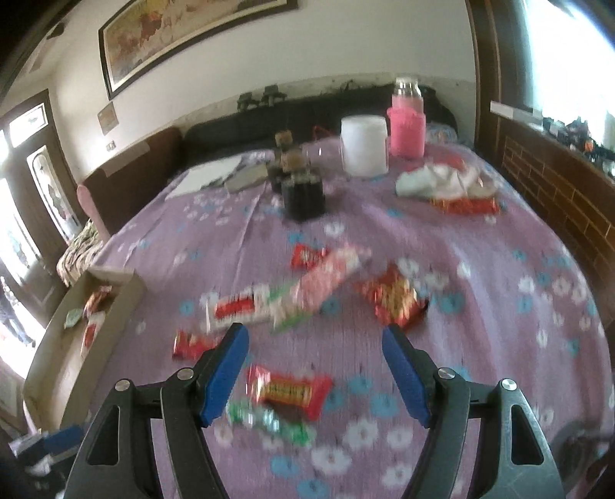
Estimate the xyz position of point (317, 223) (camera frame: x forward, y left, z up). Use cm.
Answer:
(31.4, -0.5, 5.4)

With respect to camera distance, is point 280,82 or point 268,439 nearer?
point 268,439

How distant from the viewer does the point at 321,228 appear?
0.30 meters

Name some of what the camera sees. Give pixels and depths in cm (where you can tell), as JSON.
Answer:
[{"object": "white jar", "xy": [364, 145], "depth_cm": 36.0}, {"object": "red bar", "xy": [288, 389], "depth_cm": 15.0}, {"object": "pink bottle", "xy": [407, 126], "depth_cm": 39.2}, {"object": "white cloth", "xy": [434, 182], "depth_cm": 28.4}, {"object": "box", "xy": [46, 368]}, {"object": "green candy", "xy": [269, 420], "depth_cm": 14.5}]

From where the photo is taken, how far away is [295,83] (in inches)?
49.14

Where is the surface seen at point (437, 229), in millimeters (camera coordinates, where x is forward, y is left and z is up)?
(260, -151, 43)

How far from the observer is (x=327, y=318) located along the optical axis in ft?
0.69

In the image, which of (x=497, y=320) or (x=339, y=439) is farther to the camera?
(x=497, y=320)

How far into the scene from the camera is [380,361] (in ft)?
0.56

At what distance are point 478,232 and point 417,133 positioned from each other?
0.27 meters

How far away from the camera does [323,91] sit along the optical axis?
4.157 ft

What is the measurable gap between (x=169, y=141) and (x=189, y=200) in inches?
57.06

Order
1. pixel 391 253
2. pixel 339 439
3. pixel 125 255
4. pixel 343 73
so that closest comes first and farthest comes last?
pixel 339 439, pixel 391 253, pixel 125 255, pixel 343 73

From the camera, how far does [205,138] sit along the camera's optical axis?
1.36m

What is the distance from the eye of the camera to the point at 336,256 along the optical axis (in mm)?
242

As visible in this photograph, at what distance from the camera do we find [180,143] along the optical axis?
4.894 ft

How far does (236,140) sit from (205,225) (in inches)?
49.70

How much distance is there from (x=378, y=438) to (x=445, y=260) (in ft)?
0.62
